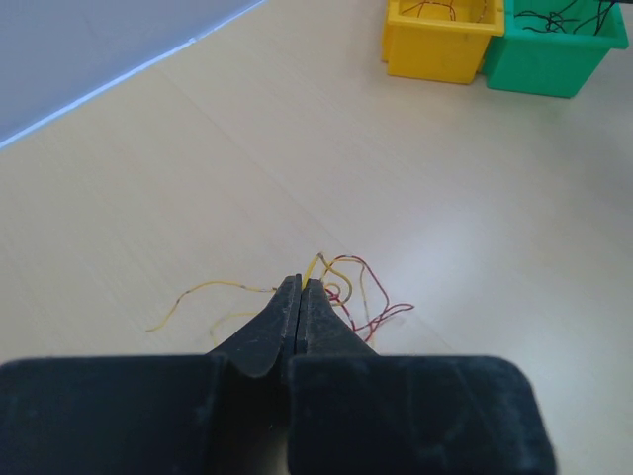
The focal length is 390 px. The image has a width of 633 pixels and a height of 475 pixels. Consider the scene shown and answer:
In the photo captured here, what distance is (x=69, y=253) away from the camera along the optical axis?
1.213 feet

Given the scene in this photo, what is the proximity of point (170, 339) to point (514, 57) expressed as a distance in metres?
0.453

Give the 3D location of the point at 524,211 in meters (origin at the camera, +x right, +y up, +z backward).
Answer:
(0.207, 0.032, -0.388)

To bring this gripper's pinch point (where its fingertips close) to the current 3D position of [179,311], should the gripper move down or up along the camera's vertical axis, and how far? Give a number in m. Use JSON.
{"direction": "down", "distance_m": 0.045}

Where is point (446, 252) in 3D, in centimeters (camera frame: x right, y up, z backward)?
(12.1, -0.9, -36.9)

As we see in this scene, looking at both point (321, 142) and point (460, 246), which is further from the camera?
point (321, 142)

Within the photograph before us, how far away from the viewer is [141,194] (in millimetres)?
398

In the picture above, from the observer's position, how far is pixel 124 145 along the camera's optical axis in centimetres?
42.5

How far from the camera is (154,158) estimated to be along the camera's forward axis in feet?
1.371

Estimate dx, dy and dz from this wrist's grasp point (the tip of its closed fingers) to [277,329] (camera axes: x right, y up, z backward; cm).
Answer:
(-0.4, -0.5, 5.6)

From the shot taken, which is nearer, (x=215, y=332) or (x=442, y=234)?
(x=215, y=332)

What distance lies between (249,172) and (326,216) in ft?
0.318

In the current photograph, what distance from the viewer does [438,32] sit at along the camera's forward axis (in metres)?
0.407

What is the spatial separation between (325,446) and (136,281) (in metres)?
0.370

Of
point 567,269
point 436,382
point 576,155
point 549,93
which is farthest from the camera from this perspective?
point 549,93

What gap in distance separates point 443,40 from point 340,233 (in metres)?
0.241

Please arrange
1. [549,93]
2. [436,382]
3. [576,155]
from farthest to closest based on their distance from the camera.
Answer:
1. [549,93]
2. [576,155]
3. [436,382]

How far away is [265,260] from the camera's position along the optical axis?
0.366m

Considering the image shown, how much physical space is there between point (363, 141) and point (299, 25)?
21.1 cm

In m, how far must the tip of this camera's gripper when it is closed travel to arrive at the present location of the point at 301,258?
0.217

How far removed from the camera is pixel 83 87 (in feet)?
1.492

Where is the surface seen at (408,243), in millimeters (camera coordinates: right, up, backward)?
(86, -1, -373)

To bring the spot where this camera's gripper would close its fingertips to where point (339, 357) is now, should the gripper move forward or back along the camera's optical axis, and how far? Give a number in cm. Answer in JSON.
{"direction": "back", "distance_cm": 11.5}

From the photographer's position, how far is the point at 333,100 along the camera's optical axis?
1.489 feet

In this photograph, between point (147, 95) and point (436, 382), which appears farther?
point (147, 95)

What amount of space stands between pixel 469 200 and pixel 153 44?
0.423 metres

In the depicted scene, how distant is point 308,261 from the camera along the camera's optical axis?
36.5 cm
